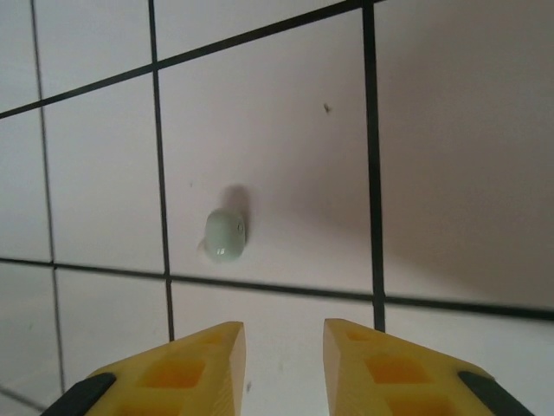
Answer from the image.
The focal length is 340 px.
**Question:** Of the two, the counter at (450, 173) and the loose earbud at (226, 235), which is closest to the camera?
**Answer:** counter

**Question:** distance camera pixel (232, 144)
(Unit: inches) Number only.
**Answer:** 5.6

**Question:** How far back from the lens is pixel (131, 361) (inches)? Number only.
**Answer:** 2.7

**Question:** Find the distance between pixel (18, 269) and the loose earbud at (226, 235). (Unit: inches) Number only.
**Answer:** 7.5

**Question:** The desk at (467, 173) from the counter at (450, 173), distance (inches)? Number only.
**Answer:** 0.2

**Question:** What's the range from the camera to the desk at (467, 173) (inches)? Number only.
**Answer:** 4.0

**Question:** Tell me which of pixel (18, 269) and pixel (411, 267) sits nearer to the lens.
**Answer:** pixel (411, 267)

